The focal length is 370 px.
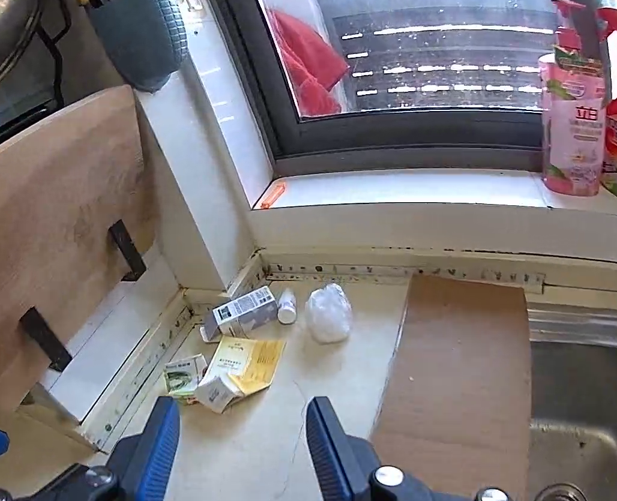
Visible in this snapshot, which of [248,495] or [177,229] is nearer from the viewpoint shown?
[248,495]

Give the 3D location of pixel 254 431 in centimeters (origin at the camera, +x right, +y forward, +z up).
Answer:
(-5.5, 36.4, -19.8)

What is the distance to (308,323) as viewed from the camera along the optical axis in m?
0.452

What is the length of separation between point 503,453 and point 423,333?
17.7 centimetres

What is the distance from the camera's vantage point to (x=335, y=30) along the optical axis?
103.4 centimetres

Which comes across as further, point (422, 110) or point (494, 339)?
point (422, 110)

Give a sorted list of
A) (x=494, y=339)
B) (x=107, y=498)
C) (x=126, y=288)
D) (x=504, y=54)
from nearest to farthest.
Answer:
(x=107, y=498) < (x=494, y=339) < (x=126, y=288) < (x=504, y=54)

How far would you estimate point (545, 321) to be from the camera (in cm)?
40.7

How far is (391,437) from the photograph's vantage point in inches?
12.67

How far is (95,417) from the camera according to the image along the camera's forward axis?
366 millimetres

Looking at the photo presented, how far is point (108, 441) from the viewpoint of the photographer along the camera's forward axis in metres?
0.373

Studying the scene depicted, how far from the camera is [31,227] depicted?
254mm

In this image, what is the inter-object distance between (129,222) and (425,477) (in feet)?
1.399

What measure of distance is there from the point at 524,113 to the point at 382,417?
0.497m

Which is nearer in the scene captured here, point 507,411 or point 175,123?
point 507,411

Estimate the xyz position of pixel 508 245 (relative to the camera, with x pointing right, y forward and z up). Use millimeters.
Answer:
(279, 457, 17)

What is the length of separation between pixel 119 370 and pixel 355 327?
0.326m

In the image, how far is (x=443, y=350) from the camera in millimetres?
395

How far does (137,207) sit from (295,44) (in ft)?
2.681

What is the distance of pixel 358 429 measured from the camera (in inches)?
13.53

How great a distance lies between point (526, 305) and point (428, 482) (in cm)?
27.0

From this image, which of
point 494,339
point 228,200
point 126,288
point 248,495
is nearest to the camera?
point 248,495

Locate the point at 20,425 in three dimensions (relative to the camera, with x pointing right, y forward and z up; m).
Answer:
(-0.464, 0.410, -0.274)
